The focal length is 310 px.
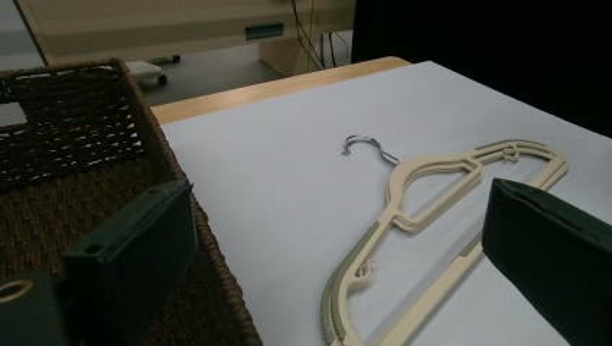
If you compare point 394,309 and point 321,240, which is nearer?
point 394,309

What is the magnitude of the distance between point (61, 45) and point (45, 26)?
0.070 metres

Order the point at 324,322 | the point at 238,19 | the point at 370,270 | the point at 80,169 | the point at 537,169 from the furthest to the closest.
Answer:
the point at 238,19 → the point at 537,169 → the point at 80,169 → the point at 370,270 → the point at 324,322

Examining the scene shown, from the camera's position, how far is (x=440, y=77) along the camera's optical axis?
2.084 feet

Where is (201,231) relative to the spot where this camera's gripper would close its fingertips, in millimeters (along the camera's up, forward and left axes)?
(-21, 37, 60)

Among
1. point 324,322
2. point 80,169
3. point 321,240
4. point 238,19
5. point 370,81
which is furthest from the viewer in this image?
point 238,19

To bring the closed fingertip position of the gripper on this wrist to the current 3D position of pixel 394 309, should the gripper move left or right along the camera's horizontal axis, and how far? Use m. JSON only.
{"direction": "right", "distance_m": 0.063}

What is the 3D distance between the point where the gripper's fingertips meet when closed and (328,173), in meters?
0.268

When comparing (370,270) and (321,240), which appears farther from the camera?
(321,240)

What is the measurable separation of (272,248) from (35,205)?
236mm

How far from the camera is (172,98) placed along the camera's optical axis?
1705mm

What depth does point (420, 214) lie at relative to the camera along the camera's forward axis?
0.332 m

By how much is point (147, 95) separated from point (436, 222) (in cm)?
177.0

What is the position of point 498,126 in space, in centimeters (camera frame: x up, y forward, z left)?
(7.5, 49.7, -30.7)

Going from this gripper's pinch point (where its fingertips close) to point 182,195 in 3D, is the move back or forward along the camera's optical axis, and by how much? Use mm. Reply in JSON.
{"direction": "back", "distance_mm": 31}

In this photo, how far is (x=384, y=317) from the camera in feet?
0.818

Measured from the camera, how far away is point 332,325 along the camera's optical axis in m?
0.239

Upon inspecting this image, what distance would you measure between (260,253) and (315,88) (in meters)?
0.355

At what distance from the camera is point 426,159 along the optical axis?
39.8cm

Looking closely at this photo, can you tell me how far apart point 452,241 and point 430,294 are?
0.237ft

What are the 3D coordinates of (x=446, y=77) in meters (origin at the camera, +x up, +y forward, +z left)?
(0.197, 0.637, -0.286)

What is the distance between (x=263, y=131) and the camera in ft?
1.447

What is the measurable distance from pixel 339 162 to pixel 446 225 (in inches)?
5.70

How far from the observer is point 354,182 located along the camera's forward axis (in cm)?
37.2

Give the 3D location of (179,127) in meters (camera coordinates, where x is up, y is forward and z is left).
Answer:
(0.064, 0.437, 0.177)

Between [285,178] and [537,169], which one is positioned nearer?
[285,178]

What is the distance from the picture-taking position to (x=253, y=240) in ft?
0.982
